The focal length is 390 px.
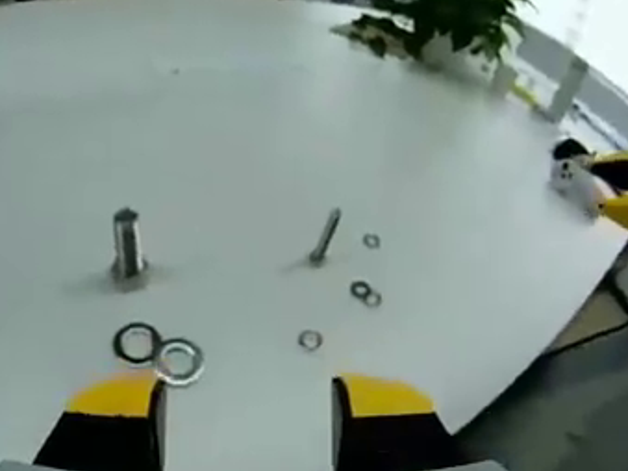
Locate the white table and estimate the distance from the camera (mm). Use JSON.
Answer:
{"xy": [182, 125], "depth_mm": 447}

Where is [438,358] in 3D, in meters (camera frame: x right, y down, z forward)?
(0.110, 0.106, 0.317)

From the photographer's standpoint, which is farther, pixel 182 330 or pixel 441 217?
pixel 441 217

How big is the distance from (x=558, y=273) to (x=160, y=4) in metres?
1.008

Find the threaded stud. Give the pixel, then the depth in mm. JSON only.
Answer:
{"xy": [325, 236], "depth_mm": 330}

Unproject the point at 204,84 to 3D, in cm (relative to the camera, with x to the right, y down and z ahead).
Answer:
(-15.8, -22.5, 53.7)

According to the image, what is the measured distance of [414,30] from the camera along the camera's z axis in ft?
2.671

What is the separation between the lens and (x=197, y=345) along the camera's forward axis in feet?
0.868

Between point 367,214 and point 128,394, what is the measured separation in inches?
14.06

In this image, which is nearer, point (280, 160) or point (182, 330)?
point (182, 330)

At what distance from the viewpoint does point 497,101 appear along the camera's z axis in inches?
36.03

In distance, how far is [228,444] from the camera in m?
0.223

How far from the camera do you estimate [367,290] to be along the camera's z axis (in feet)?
1.141

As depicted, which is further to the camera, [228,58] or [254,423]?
[228,58]

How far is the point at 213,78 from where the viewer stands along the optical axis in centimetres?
55.6

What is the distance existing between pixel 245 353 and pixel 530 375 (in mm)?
283

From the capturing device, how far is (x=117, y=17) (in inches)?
27.05

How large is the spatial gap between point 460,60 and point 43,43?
3.418 feet

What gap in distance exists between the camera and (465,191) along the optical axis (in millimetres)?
522
